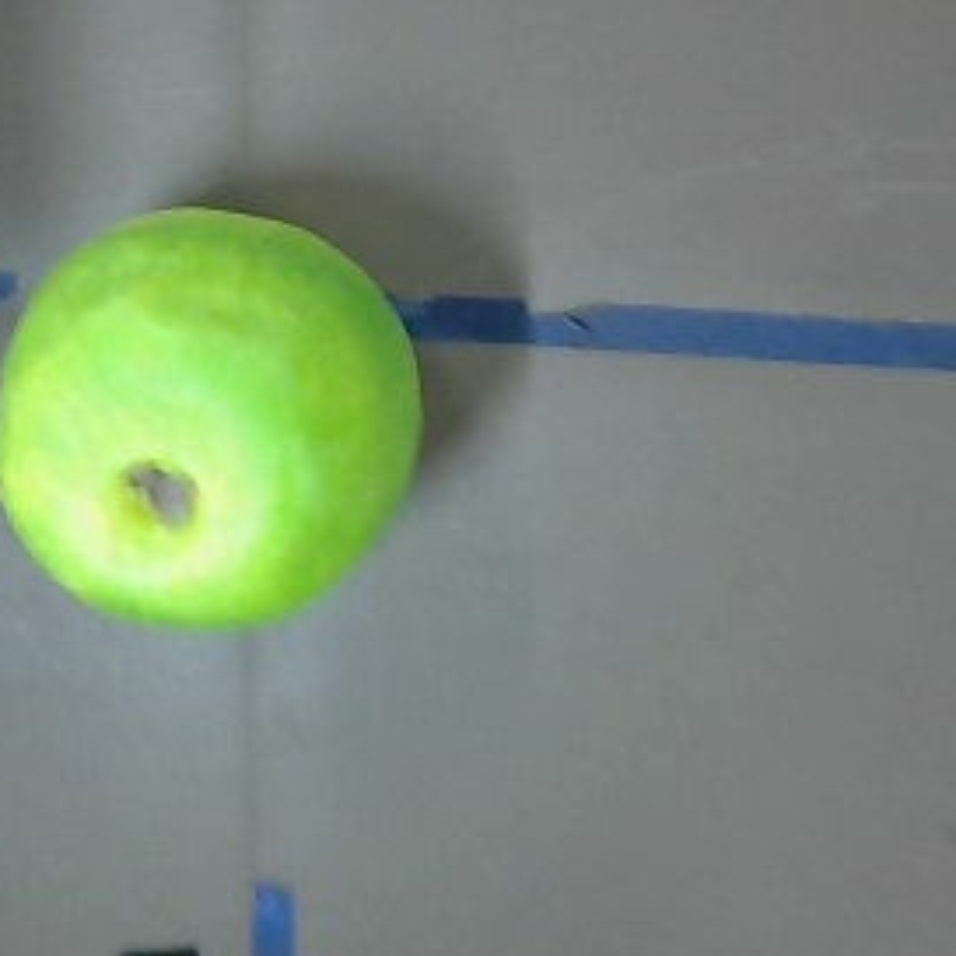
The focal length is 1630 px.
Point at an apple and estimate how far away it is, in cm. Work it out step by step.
Position in the image: (208, 407)
Edges: (2, 395), (419, 444)
Apparent size = √((419 − 2)² + (444 − 395)²) = 420 px
Real size ≈ 7.6 cm
Distance from the camera = focal length × real size / apparent size = 1630 × 7.6 / 420 = 29.5 cm
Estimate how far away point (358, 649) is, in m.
0.36
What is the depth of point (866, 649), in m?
0.35
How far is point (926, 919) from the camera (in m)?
0.36
